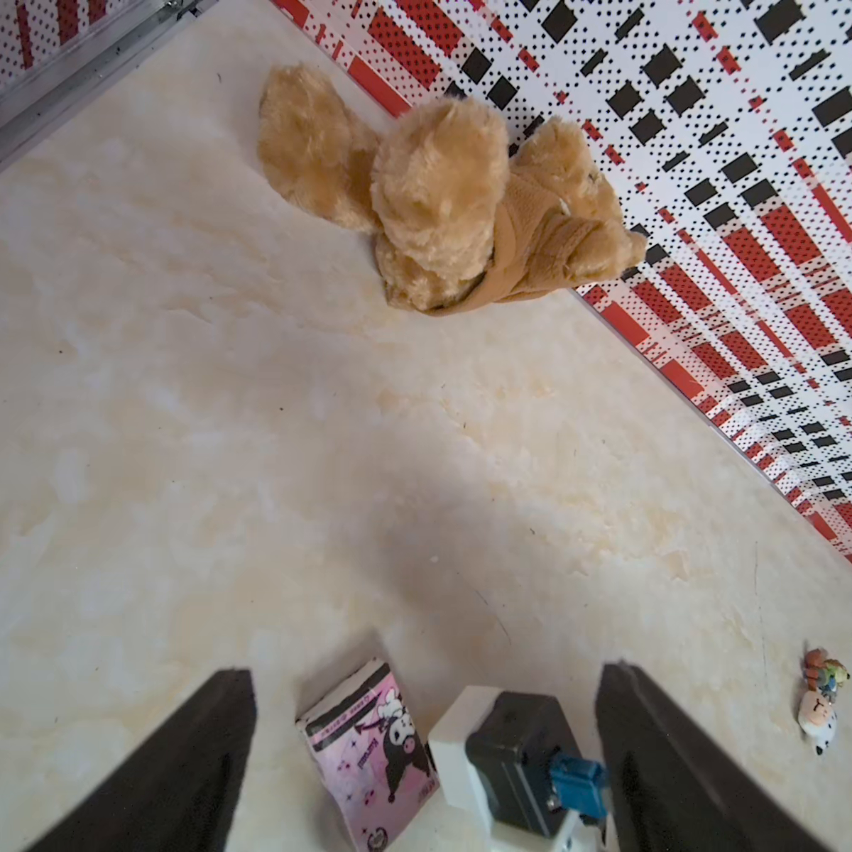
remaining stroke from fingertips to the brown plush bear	180 mm
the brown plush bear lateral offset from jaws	12 mm right
